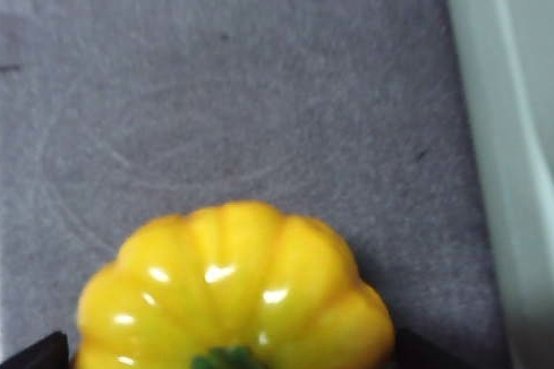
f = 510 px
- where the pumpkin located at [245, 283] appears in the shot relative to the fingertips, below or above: above
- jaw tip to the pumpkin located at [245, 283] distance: 2.2 cm
